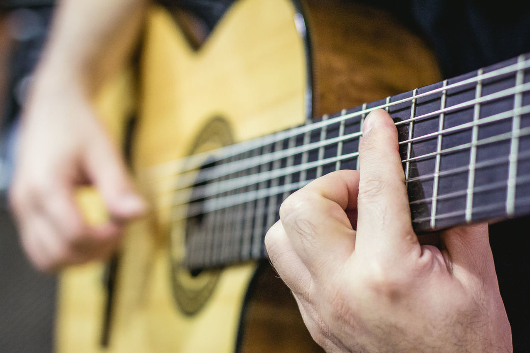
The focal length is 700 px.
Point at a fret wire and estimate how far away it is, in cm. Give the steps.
Pixel: (514, 140)
Edge pixels: (509, 214), (522, 55)
Span in pixels = √((522 - 509)² + (214 - 55)²) = 160 px
Actual span ≈ 5.2 cm
Distance from the camera = focal length × actual span / span in pixels = 700 × 5.2 / 160 = 22.8 cm
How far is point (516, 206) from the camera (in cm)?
22.4
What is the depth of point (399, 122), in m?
0.258
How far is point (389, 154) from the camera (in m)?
0.252
